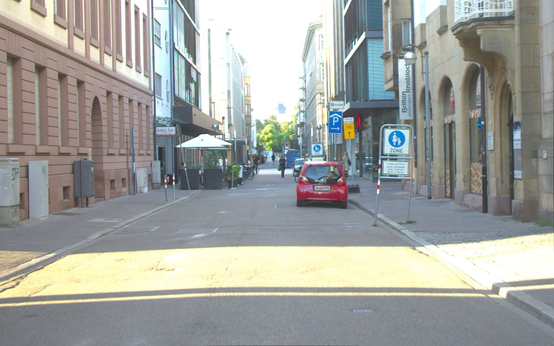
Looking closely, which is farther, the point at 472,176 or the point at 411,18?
the point at 411,18

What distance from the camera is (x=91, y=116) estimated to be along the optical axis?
1291 inches

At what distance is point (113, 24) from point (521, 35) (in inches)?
767

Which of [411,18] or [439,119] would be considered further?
[411,18]

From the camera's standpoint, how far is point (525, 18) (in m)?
20.2

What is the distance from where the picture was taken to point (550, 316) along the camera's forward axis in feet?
31.1

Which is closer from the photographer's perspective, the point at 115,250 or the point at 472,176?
the point at 115,250

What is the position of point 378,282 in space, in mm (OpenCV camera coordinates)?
(1321, 1426, 12559)

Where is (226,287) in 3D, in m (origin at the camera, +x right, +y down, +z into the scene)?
(-0.59, 1.43, 12.14)

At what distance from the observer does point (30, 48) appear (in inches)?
970

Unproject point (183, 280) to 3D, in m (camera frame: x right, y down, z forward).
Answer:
(-1.21, 1.45, 13.03)

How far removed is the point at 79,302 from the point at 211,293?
4.98ft

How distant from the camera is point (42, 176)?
2490 cm

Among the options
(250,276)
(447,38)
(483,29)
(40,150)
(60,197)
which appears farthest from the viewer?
(447,38)

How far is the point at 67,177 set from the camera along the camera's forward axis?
28.2 m

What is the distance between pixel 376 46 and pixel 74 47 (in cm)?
2469

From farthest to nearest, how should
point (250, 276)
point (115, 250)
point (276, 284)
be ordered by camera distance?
1. point (115, 250)
2. point (250, 276)
3. point (276, 284)

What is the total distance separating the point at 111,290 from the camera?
12.3 metres

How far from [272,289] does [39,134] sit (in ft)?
49.5

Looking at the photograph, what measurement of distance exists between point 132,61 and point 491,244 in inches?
1032

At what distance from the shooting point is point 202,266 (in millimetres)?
14516

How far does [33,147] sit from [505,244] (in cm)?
1270

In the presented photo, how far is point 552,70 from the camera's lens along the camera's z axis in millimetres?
19758
